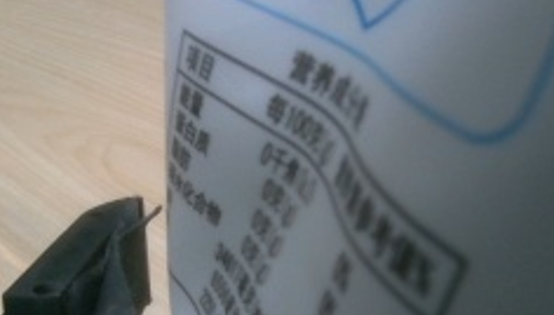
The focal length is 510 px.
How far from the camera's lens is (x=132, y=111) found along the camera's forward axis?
289 mm

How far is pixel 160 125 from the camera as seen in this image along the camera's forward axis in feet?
0.910

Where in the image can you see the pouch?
(477, 205)

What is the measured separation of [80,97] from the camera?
0.299 m

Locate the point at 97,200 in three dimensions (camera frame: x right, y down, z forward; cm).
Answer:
(-7.7, 1.9, 21.6)

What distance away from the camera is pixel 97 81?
320mm

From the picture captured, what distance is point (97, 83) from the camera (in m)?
0.318

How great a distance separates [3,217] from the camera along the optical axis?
0.203 m

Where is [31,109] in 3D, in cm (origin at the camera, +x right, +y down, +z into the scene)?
(-13.6, -2.6, 28.2)

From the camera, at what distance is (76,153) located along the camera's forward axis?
246mm

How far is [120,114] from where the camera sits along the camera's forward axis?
286mm
